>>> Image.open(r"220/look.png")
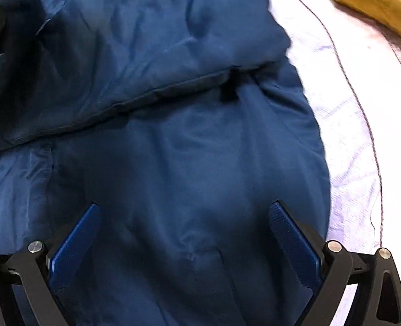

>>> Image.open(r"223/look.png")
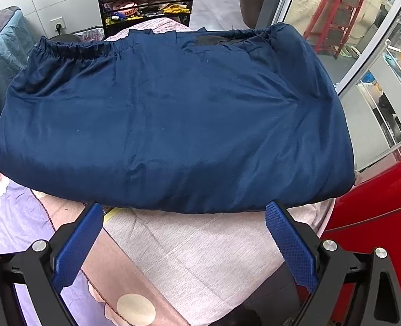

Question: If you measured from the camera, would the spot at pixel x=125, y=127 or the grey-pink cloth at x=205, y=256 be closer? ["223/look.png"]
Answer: The spot at pixel x=125, y=127

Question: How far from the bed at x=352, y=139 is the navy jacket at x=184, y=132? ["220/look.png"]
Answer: ~149 mm

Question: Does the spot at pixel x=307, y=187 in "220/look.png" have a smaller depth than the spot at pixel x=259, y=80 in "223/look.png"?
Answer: Yes

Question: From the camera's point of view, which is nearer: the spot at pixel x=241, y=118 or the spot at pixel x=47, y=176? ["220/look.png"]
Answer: The spot at pixel x=241, y=118

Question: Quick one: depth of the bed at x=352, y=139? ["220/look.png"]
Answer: ~151 mm

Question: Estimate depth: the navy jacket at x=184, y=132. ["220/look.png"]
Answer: ~163 mm

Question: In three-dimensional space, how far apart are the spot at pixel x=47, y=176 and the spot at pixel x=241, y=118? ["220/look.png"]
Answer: ~200 mm

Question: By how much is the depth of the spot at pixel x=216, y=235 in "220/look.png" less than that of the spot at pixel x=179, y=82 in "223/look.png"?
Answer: 106 mm

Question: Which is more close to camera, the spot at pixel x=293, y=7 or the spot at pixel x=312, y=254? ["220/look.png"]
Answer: The spot at pixel x=312, y=254

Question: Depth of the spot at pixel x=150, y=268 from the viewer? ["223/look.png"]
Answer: ~323 mm

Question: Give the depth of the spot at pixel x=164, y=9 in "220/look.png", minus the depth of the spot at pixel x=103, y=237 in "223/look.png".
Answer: -187 mm

